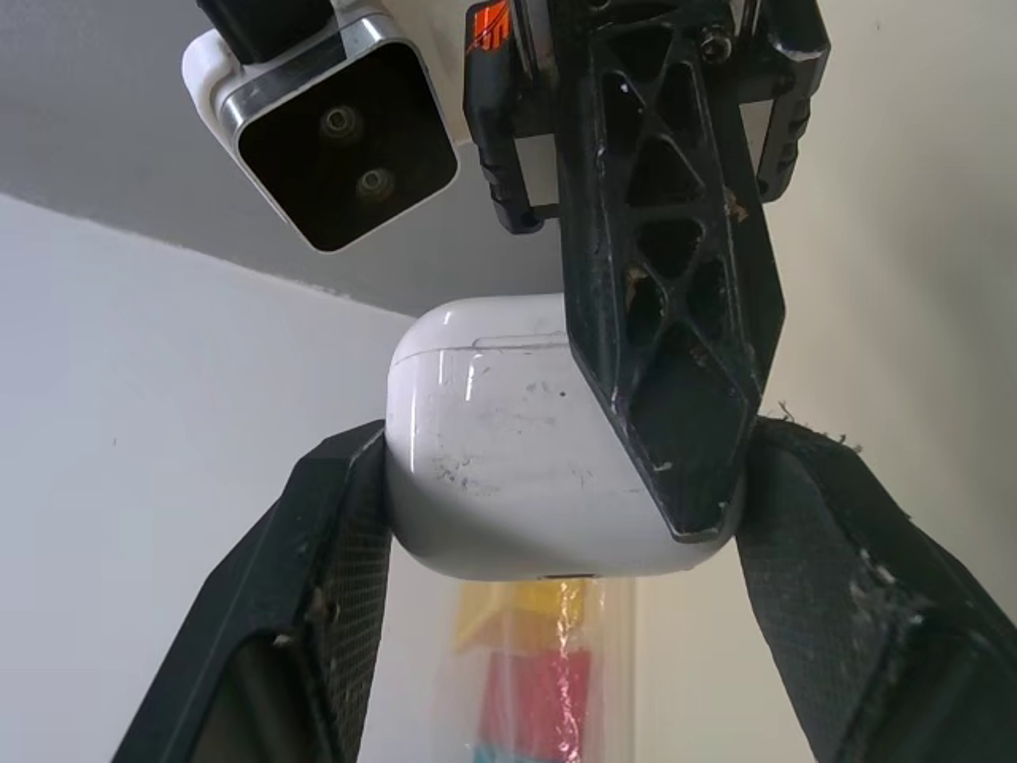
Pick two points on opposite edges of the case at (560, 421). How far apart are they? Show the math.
True size ≈ 4.3 cm
Opposite edges: (556, 294), (567, 575)
Apparent size = √((567 - 556)² + (575 - 294)²) = 281 px
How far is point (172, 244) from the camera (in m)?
0.838
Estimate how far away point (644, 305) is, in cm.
7.9
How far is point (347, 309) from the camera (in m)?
0.882
